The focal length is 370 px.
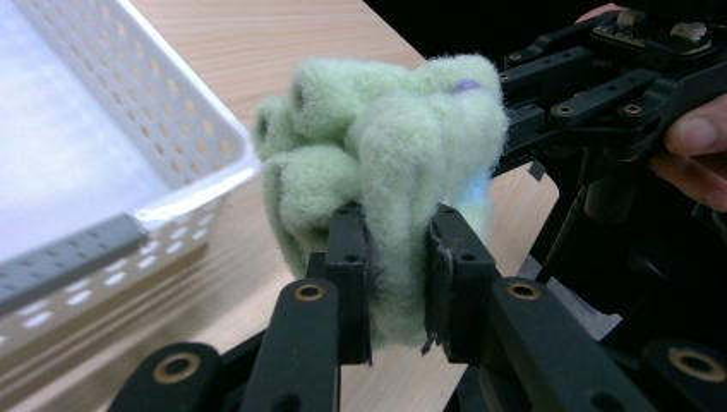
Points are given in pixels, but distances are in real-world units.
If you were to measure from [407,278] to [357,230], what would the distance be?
19 millimetres

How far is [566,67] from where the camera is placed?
0.588 feet

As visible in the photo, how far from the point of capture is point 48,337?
0.163 metres

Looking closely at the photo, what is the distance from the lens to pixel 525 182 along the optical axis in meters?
0.467

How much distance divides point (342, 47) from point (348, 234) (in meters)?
0.426

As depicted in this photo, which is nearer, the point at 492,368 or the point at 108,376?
the point at 492,368

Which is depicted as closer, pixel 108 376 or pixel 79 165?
pixel 108 376

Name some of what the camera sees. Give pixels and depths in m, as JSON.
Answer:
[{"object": "green fluff", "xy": [395, 172], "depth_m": 0.086}, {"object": "white perforated basket", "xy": [129, 162], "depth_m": 0.230}]

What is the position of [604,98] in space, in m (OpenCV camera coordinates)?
(0.098, -0.044, 0.150)

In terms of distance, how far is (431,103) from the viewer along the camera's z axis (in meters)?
0.094

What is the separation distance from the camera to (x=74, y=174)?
210 mm

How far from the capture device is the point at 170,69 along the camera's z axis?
185 millimetres

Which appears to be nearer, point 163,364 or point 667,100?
point 163,364

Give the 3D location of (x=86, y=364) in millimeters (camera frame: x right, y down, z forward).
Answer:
(-123, 70, 164)

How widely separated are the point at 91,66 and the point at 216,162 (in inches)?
4.70

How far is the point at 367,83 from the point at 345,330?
6.5 centimetres

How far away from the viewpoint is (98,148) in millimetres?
226

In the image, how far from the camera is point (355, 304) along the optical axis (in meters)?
0.075
